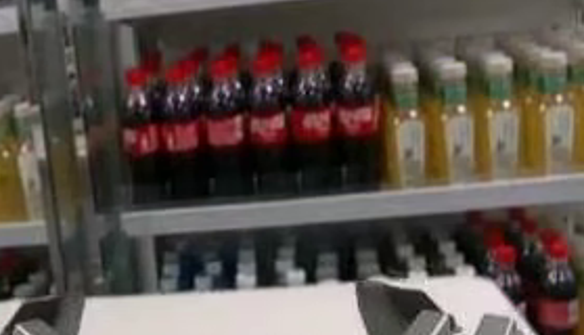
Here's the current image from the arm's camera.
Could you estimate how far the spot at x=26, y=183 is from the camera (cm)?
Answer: Its depth is about 114.4 centimetres.
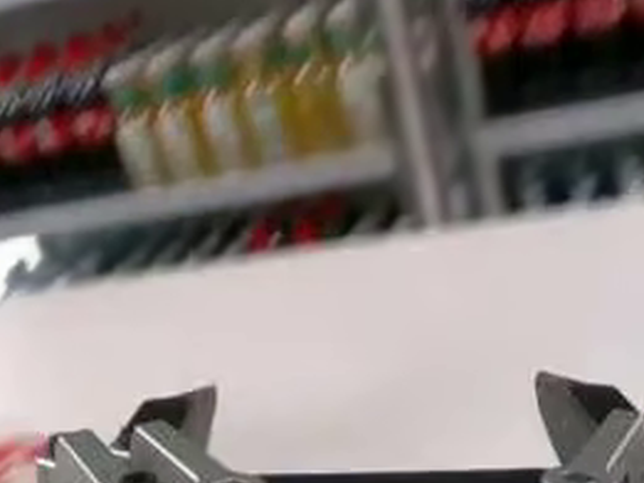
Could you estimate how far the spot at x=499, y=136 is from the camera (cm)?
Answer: Its depth is about 107.6 centimetres.
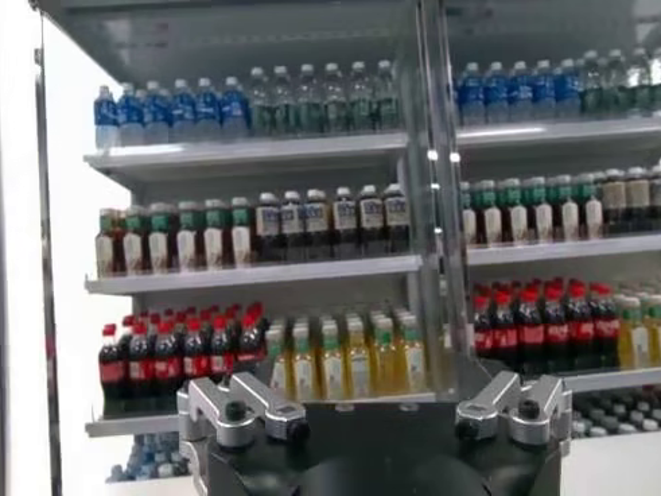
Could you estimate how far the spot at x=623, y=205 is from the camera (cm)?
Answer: Its depth is about 125.4 centimetres.
